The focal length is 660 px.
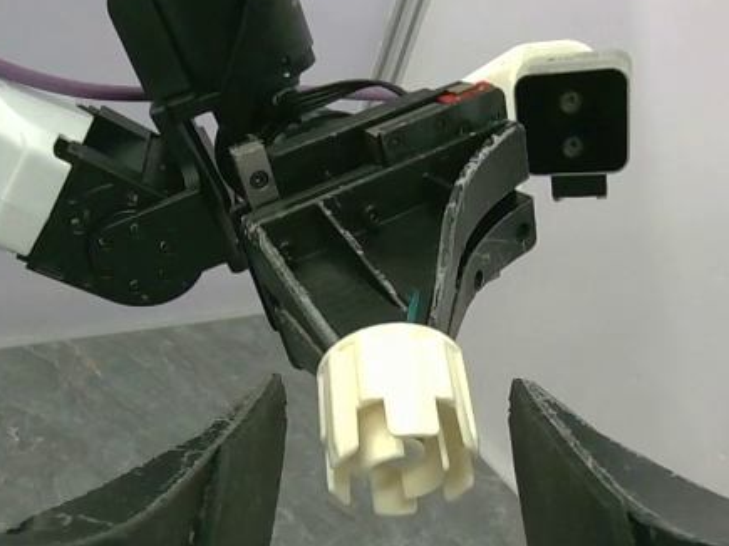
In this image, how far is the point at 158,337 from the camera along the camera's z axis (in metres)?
0.82

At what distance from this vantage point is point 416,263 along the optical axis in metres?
0.20

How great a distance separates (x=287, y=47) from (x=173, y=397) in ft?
1.84

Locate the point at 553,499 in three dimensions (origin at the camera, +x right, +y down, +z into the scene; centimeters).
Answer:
(3.1, 3.7, 10.4)

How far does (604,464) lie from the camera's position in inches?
3.65

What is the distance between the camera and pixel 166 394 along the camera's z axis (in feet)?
2.44

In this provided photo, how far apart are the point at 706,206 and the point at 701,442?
23.6cm

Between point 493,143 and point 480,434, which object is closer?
point 493,143

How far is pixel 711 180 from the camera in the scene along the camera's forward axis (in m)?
0.61

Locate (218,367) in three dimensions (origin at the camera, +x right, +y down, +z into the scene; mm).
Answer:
(-178, 117, 811)

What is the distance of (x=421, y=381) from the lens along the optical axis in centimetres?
12.3

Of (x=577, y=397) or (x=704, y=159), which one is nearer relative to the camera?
(x=704, y=159)

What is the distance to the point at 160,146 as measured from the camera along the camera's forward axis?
296mm

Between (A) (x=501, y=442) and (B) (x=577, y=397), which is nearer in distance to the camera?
(B) (x=577, y=397)

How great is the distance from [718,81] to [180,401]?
64.3 centimetres

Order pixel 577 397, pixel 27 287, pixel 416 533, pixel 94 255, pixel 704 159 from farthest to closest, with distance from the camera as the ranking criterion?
1. pixel 27 287
2. pixel 577 397
3. pixel 416 533
4. pixel 704 159
5. pixel 94 255

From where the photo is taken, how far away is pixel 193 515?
0.280 feet

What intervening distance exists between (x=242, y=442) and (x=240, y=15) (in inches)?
7.42

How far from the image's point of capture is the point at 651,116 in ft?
2.15

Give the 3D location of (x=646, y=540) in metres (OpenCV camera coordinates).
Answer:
(0.029, 0.028, 0.065)

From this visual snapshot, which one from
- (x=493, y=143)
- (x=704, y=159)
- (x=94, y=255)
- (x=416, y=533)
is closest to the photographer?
(x=493, y=143)

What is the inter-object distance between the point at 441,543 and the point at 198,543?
2.104ft

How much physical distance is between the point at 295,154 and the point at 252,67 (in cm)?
6.9
